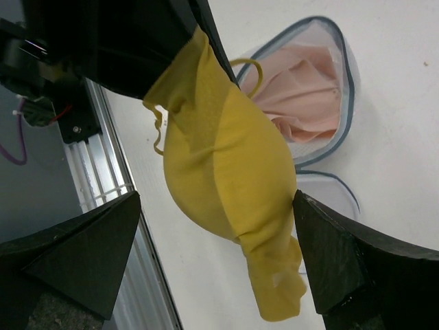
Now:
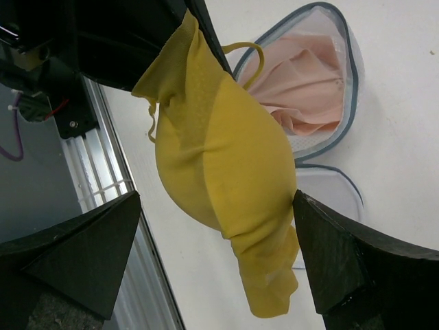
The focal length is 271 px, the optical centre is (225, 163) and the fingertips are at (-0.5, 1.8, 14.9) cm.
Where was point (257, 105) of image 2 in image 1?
[260, 111]
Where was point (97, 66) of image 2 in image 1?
[113, 76]
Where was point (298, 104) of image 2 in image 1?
[297, 112]
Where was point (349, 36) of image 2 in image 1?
[345, 47]
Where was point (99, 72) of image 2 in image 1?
[114, 82]
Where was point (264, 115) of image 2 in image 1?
[267, 121]
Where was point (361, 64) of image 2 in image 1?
[357, 74]
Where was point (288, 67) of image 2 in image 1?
[287, 77]
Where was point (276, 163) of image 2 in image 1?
[278, 165]
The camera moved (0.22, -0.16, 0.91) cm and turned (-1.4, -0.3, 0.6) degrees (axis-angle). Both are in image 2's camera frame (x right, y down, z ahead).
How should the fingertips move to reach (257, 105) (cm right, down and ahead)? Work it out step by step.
Same point in image 1: (260, 111)
Lens distortion: small
Corrected for the turn = (260, 111) rotated by (1.4, 0.3, -0.6) degrees = (261, 104)
Shift in x = 261 - 257 = 4 px, too small to triangulate
Depth ≈ 13.8 cm
Right of the camera = (x - centre x) * depth / focal length = (257 - 225) * 13.8 / 271 = 1.6 cm
Down from the camera = (y - centre y) * depth / focal length = (105 - 163) * 13.8 / 271 = -3.0 cm
Offset = (right, down, depth) - fingertips = (1.6, -3.0, 13.8) - (-0.5, 1.8, 14.9) = (2.1, -4.8, -1.1) cm
Would the fingertips close on that exact spot? no
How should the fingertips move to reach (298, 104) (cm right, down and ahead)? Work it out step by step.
Same point in image 1: (297, 112)
Lens distortion: small
Corrected for the turn = (297, 112) rotated by (1.4, 0.3, -0.6) degrees = (298, 104)
Shift in x = 298 - 298 = 0 px, too small to triangulate
Depth ≈ 32.4 cm
Right of the camera ≈ 8.9 cm
Down from the camera ≈ -7.0 cm
Offset = (right, down, depth) - fingertips = (8.9, -7.0, 32.4) - (-0.5, 1.8, 14.9) = (9.4, -8.8, 17.5) cm
Would the fingertips close on that exact spot? no
